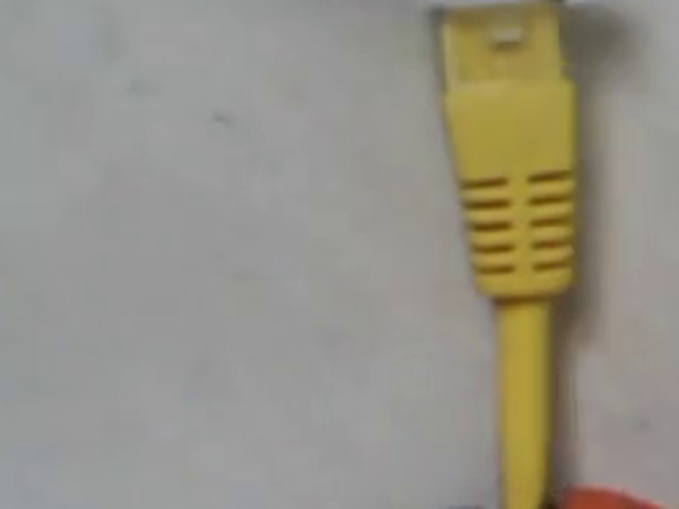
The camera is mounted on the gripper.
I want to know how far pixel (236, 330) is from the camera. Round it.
5 inches
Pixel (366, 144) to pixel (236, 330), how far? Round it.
1 inch
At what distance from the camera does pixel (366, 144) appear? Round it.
5 inches
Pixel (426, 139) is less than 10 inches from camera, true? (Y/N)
Y
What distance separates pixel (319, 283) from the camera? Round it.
5 inches
